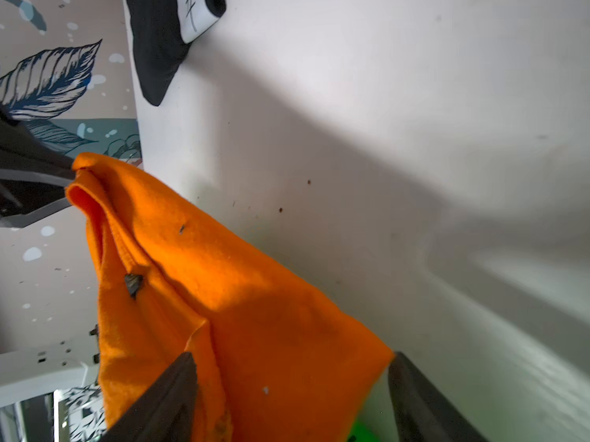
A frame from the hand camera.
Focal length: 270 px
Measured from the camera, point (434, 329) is 0.121 m away.
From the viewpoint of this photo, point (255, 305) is 0.117 m away.
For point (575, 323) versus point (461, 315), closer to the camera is point (575, 323).
